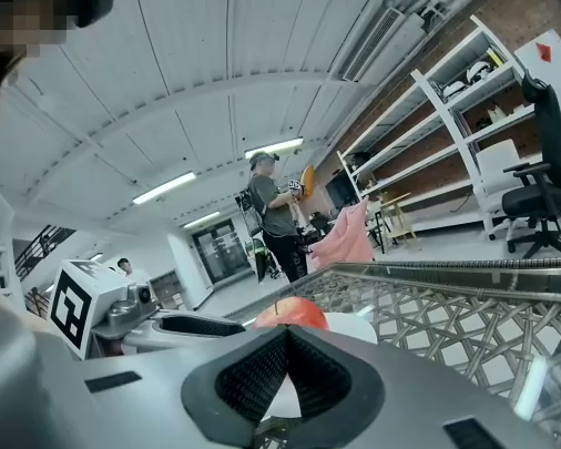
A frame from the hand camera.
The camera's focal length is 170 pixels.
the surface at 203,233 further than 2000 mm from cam Yes
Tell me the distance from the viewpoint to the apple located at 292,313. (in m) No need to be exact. Maybe 0.14 m.
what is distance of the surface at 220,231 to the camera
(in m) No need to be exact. Somewhere near 5.34 m.
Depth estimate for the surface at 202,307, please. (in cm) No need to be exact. I'd estimate 405 cm.
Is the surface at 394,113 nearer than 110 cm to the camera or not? No
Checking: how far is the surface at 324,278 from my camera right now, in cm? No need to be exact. 43 cm.
